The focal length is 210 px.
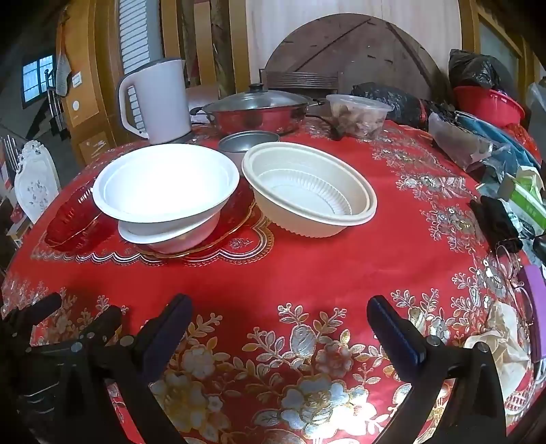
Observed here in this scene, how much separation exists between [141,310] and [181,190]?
0.472 feet

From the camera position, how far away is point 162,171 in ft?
0.72

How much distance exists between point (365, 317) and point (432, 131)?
1.931ft

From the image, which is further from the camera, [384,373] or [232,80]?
[232,80]

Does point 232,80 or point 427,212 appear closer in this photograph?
point 427,212

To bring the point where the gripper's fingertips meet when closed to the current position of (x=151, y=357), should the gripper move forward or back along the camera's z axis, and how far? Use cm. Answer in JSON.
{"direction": "back", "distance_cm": 7.0}

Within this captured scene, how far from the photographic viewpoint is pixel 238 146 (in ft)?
1.13

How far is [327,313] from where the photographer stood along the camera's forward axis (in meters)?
0.16

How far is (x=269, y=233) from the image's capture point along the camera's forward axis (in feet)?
0.74

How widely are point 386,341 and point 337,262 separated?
11.9 centimetres

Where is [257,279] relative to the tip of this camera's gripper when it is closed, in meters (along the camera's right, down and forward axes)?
(-0.020, 0.003, 0.058)

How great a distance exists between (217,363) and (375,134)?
0.54m

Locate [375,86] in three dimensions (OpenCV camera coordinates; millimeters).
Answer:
(395, -604, 627)

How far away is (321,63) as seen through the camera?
794mm

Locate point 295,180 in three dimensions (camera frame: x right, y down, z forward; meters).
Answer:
(0.022, -0.073, 0.274)

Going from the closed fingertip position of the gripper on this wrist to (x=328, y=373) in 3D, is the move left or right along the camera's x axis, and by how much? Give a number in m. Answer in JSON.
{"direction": "right", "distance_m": 0.035}

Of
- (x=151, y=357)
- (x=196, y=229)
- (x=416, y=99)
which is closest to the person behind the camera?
(x=151, y=357)

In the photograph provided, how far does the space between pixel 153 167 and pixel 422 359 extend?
0.954 ft

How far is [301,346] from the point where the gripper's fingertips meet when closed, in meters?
0.05

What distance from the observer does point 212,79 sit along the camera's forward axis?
800 mm

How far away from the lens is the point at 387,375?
0.12m

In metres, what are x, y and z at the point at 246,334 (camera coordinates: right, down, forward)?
(-0.025, 0.077, 0.149)

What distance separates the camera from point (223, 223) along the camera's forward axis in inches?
9.46

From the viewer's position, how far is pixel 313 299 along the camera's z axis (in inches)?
6.72

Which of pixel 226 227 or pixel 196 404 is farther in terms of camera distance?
pixel 226 227

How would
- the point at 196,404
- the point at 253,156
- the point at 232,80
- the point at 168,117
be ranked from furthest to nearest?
the point at 232,80 > the point at 168,117 > the point at 253,156 > the point at 196,404

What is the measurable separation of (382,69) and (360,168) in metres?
1.02
